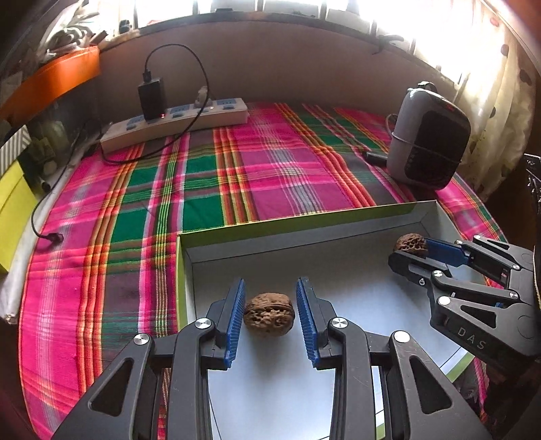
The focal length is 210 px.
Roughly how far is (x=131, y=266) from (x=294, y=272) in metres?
0.132

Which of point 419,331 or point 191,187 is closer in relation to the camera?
point 419,331

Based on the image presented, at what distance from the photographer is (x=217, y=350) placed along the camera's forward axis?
0.069 metres

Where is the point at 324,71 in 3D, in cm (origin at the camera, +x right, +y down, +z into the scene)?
(12.6, -36.5, 36.6)

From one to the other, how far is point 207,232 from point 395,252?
0.456 feet

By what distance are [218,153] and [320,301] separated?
0.218 meters

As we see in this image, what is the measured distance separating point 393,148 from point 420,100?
0.248ft

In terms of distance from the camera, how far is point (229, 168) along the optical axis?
0.223 meters

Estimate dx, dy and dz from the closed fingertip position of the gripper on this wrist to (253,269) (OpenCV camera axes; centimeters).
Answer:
(-1.2, -0.7, 1.8)

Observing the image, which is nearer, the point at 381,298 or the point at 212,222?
the point at 381,298

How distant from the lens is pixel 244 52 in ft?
1.037

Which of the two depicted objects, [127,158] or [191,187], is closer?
[191,187]

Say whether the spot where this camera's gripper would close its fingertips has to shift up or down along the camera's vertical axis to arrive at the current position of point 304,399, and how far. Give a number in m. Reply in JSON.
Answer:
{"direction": "down", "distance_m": 0.068}

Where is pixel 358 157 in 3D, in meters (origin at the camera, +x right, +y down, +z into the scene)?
(0.127, -0.104, 0.267)

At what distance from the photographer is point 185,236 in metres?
0.124

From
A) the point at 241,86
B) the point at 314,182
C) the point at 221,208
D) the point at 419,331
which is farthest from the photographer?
the point at 241,86

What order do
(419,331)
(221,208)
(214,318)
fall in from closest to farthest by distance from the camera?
(214,318) → (419,331) → (221,208)

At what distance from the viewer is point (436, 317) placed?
0.077 meters

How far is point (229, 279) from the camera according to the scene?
14.2 cm

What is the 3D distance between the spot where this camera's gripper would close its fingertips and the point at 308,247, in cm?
4.9

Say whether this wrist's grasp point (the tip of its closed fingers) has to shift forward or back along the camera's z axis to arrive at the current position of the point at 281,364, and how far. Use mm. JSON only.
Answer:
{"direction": "back", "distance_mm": 21}

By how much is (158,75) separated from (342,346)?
20.37 inches

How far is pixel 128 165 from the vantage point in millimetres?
228

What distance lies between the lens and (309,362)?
0.363ft

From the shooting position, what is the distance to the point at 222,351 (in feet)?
0.224

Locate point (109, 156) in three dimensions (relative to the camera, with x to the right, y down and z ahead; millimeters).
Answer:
(-257, -118, 244)

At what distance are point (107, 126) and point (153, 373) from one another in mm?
510
